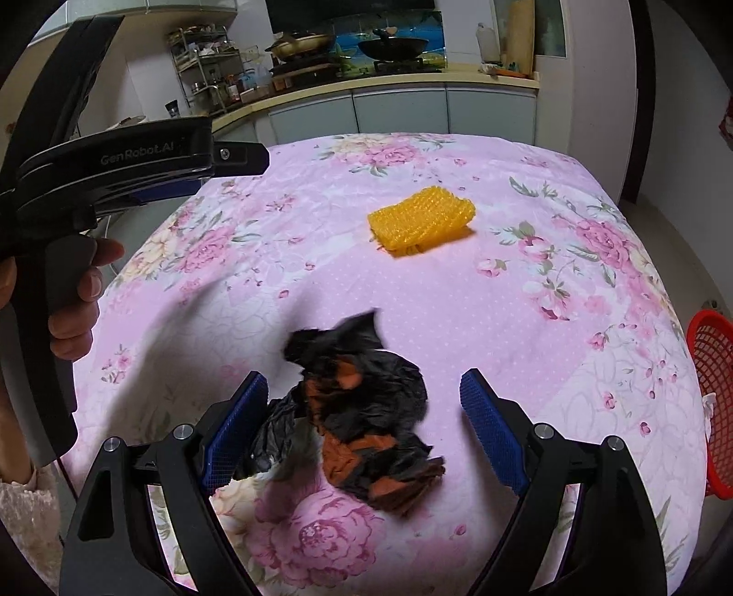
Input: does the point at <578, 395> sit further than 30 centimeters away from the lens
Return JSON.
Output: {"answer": false}
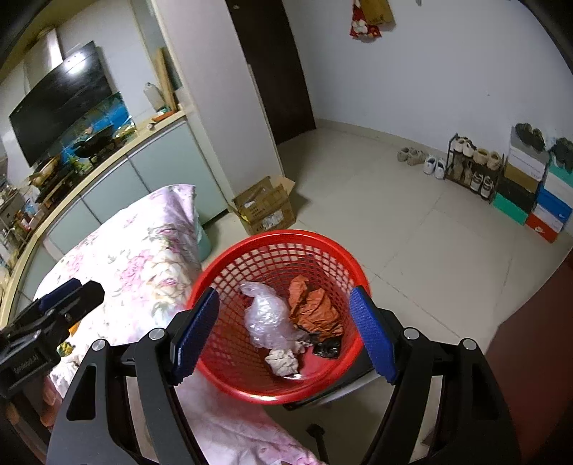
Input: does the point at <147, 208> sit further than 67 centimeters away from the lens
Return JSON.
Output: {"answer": false}
